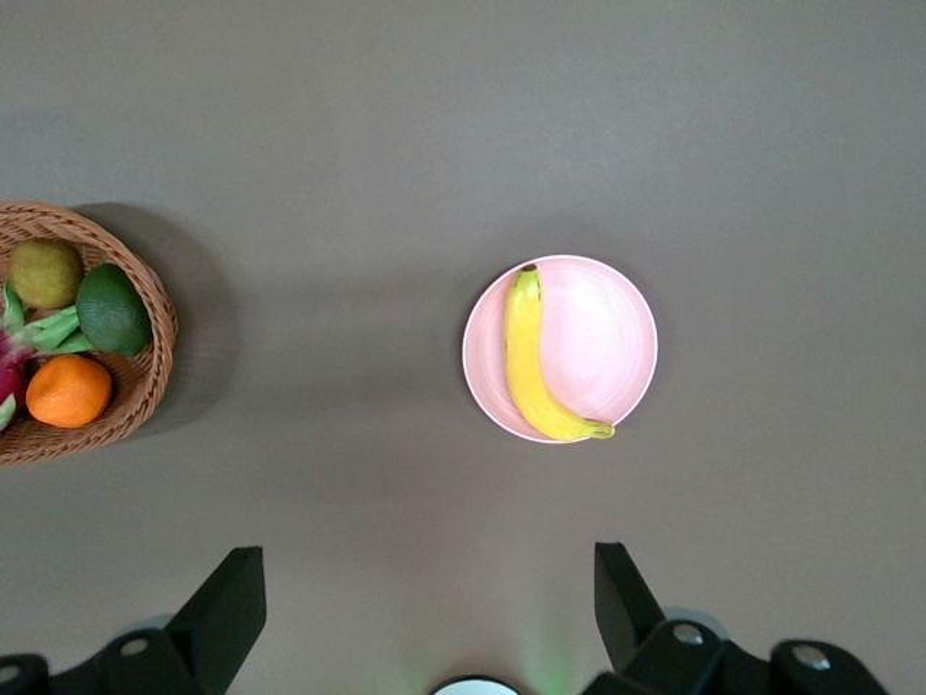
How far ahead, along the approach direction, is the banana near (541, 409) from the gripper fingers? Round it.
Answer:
41 centimeters
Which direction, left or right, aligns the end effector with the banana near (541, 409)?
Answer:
right
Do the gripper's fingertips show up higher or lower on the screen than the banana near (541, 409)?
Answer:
lower
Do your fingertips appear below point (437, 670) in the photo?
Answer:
no
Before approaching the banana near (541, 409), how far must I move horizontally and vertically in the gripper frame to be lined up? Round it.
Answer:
right 9 centimeters / down 5 centimeters
